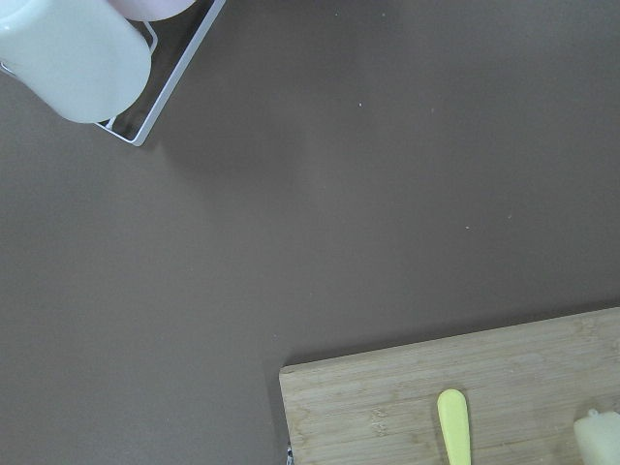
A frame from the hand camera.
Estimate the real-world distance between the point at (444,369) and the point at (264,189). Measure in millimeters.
202 millimeters
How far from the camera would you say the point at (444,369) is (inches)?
13.8 inches
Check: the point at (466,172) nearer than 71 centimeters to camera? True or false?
true
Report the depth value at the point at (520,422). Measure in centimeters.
34.8 centimeters
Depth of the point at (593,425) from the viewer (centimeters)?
33.3 centimeters
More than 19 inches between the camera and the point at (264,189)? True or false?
false
